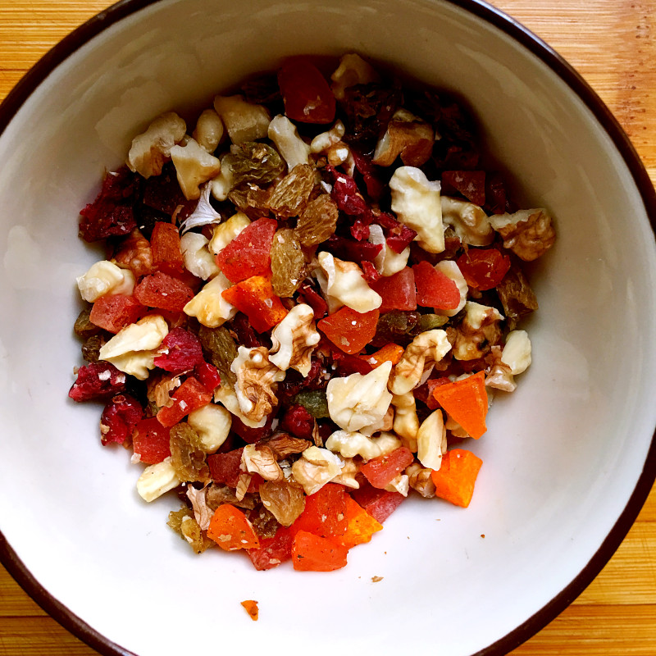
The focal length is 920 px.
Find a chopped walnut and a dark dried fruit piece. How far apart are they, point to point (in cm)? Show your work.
Chopped walnut: at (256, 382), depth ≈ 18.8 cm
Dark dried fruit piece: at (287, 263), depth ≈ 18.5 cm
Difference in the image plane ≈ 2.5 cm
Depth difference = 18.8 − 18.5 = 0.3 cm
Distance = √(difference in the image plane² + depth difference²) = √(2.5² + 0.3²) = 2.5 cm
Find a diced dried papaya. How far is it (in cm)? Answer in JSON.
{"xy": [257, 302], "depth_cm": 18.7}
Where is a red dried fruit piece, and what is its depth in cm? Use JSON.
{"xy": [111, 207], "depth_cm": 19.3}
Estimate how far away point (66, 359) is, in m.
0.195
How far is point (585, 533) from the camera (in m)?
0.178
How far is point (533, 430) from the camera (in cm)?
19.4
